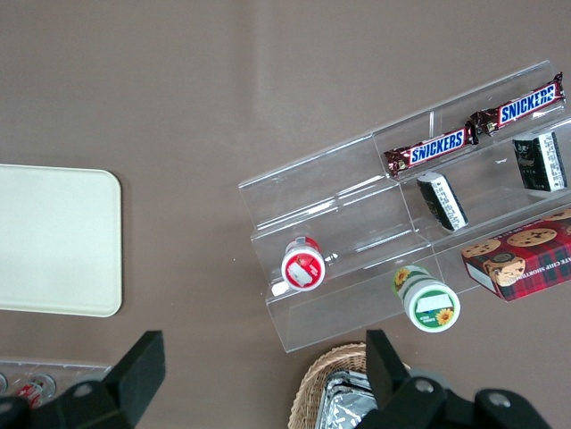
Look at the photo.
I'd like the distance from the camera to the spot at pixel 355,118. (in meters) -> 0.557 meters
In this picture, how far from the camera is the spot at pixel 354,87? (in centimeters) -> 55.2 centimeters
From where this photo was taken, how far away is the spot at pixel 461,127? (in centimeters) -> 50.0 centimeters
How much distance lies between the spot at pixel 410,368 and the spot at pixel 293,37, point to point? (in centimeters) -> 57.8 centimeters
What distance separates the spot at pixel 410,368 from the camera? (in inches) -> 24.2 inches
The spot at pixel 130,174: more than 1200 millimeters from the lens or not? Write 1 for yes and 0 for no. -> 0
